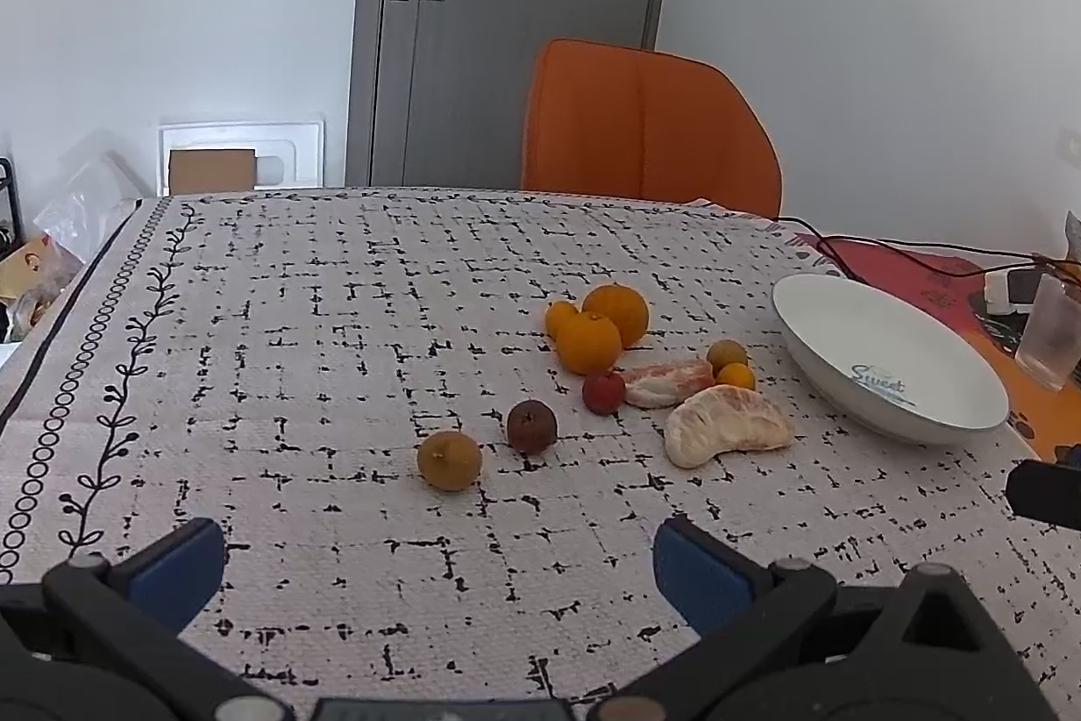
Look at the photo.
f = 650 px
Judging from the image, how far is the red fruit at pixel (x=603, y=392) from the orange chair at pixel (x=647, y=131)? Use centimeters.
Around 74.0 centimeters.

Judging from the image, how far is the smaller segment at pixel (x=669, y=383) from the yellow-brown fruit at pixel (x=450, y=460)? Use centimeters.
Around 14.4 centimeters.

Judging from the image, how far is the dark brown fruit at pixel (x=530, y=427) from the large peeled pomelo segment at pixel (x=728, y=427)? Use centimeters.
Around 11.2 centimeters.

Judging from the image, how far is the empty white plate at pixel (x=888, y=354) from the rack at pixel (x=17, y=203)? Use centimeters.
Around 204.5 centimeters.

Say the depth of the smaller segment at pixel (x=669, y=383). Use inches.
I'd say 13.7 inches.

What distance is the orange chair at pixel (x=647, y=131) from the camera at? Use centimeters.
Around 93.2 centimeters.

